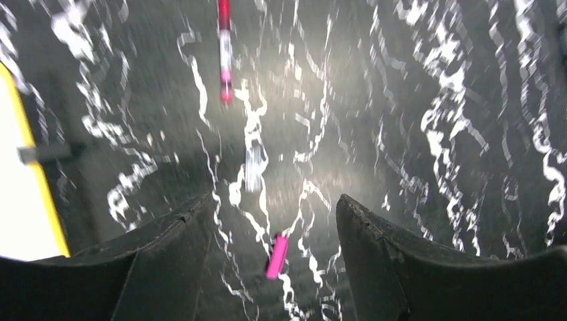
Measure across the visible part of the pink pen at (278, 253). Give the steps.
True span ~ 4.4 cm
Endpoints: (271, 279), (284, 236)
Span in pixels = sqrt((284 - 271)**2 + (279 - 236)**2) = 45 px
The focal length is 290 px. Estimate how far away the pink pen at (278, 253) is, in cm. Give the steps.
Distance = focal length * true span / span in pixels = 290 * 4.4 / 45 = 28.4 cm
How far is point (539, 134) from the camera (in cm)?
33.3
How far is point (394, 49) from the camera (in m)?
0.293
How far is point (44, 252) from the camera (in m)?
0.225
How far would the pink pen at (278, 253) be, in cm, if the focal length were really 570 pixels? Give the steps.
Distance = focal length * true span / span in pixels = 570 * 4.4 / 45 = 55.7 cm
